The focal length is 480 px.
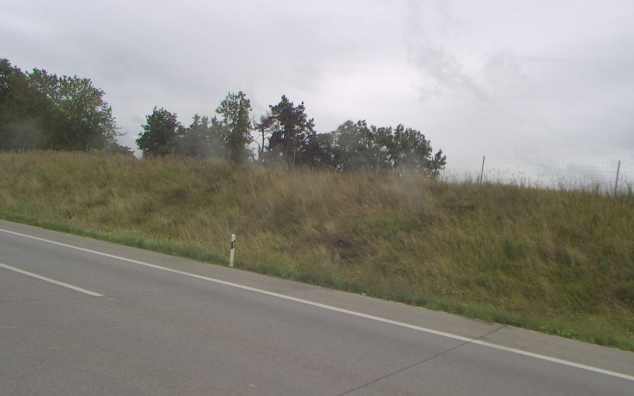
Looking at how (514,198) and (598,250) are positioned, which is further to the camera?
(514,198)

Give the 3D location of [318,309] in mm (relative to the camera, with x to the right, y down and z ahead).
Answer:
(50, 2156, 9477)

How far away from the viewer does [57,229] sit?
74.8 ft

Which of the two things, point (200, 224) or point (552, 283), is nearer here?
point (552, 283)

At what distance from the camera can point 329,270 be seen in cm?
1513

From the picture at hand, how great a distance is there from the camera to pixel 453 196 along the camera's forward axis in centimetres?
1958

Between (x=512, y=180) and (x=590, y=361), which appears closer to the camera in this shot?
(x=590, y=361)

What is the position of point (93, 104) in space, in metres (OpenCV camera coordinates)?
(-29.32, -11.79, 65.27)

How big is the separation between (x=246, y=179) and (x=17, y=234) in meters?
11.5

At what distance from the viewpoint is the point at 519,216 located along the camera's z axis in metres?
17.9

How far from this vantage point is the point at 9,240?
48.6 feet

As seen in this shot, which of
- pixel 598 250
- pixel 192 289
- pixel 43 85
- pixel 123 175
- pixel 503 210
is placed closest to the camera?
pixel 192 289

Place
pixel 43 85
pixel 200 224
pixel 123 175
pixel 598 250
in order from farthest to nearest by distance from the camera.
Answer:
1. pixel 43 85
2. pixel 123 175
3. pixel 200 224
4. pixel 598 250

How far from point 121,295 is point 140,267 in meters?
4.40

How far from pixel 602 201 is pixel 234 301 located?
14.5m

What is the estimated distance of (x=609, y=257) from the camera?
14.9 metres

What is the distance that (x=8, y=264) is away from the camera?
33.0 feet

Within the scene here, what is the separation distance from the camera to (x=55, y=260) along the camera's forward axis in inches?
461

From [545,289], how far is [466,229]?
416 centimetres

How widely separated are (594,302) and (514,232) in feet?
13.6

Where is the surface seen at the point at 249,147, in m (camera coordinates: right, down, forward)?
(-9.33, -6.70, 67.30)

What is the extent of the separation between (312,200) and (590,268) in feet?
39.9

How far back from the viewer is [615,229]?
51.6ft
